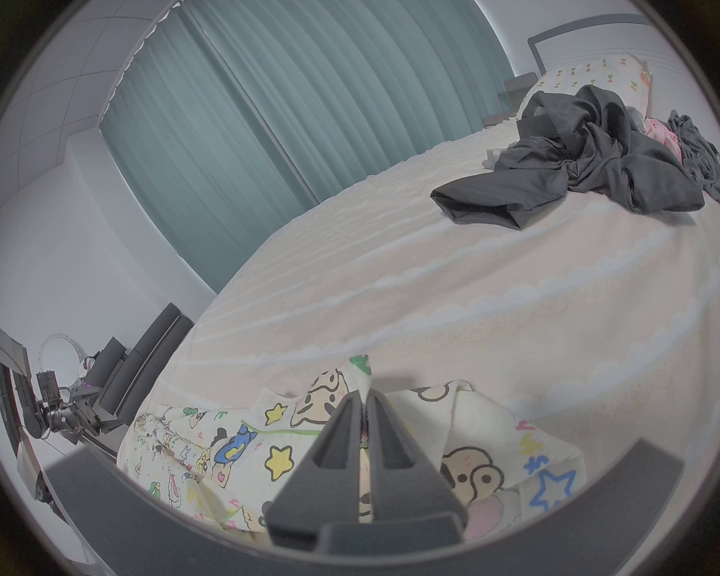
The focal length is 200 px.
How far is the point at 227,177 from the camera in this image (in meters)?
1.264

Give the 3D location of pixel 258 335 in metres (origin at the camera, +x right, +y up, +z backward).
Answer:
(-0.161, -0.075, -0.291)

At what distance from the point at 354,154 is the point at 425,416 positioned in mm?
1425

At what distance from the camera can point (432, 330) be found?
0.476 feet

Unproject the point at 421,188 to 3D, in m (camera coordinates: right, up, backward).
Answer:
(0.140, 0.225, -0.413)

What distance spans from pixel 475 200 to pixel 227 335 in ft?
1.601

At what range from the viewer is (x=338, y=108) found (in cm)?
97.1

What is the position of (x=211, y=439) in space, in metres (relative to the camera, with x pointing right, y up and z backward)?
(-0.160, -0.164, -0.150)

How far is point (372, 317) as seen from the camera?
0.194 meters

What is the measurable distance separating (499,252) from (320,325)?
0.668 feet

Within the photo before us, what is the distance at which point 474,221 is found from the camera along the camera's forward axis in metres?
0.215

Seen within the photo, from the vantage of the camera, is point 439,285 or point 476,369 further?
point 439,285

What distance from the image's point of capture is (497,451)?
61 mm

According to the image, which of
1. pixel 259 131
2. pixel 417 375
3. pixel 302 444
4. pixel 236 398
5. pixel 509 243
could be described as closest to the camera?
pixel 302 444

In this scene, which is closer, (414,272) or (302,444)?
(302,444)

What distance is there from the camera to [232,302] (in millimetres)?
536

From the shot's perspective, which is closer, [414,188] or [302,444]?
[302,444]

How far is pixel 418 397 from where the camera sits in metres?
0.087

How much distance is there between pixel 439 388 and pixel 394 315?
95 millimetres

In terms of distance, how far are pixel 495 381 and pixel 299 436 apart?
119 millimetres

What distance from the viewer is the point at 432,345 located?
0.447 ft

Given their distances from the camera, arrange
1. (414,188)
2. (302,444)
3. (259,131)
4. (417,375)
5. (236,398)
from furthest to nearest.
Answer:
1. (259,131)
2. (414,188)
3. (236,398)
4. (417,375)
5. (302,444)

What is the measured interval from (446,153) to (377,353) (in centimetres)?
77.7
